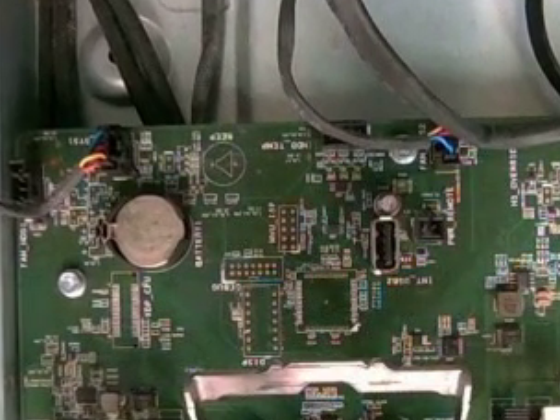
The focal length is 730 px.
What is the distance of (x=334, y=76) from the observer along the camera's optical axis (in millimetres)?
224

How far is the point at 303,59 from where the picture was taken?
22.5 cm

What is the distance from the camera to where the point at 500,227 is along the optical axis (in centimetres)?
20.0

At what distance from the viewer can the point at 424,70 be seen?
0.720 feet

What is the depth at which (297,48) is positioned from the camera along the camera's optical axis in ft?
0.742

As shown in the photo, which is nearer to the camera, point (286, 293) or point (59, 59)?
point (286, 293)

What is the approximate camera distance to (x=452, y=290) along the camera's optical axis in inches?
7.86

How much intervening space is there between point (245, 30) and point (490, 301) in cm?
10.9

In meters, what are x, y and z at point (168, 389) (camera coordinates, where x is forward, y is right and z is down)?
(0.206, -0.031, 0.051)

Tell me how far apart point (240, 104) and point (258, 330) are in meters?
0.070

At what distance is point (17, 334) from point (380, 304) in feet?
0.341

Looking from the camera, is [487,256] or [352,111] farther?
[352,111]

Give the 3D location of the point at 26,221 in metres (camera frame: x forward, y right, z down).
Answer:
(0.215, -0.072, 0.004)

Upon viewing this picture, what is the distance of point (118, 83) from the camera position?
23.1 centimetres

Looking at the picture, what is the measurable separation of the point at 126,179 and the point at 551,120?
11.9cm

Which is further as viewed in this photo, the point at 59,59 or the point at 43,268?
the point at 59,59

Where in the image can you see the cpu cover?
[385,378]

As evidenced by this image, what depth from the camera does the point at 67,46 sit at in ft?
0.769
